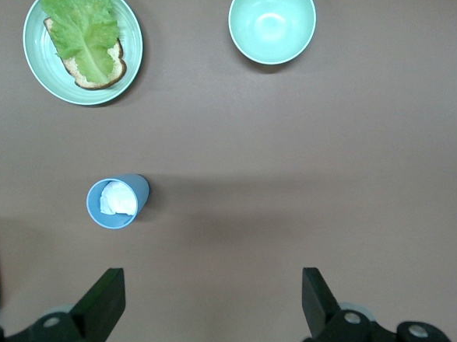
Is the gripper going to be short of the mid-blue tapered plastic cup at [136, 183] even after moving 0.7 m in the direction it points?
no
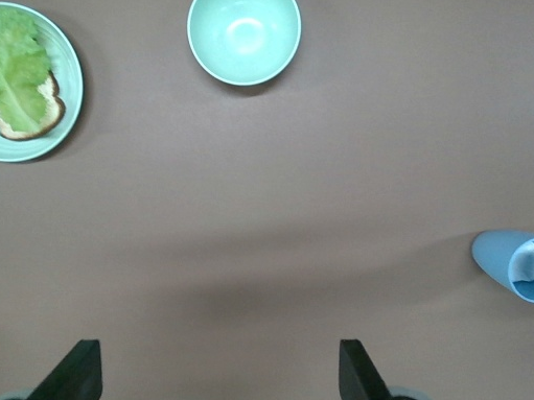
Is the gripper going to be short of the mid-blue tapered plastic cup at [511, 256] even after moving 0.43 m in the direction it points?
no
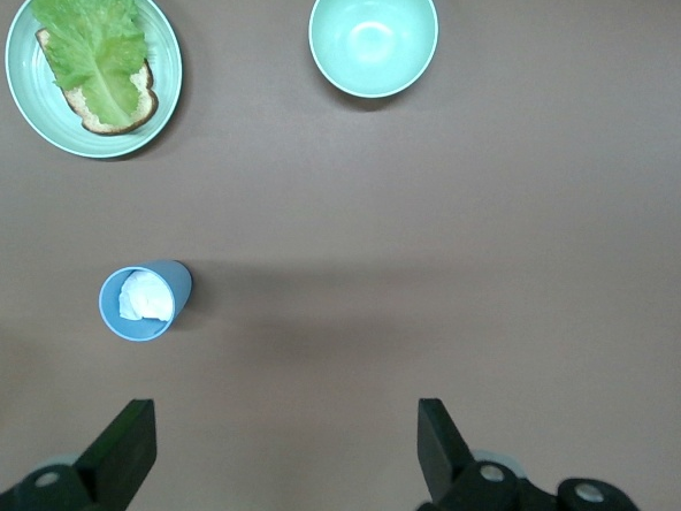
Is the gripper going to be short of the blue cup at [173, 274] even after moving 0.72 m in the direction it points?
no
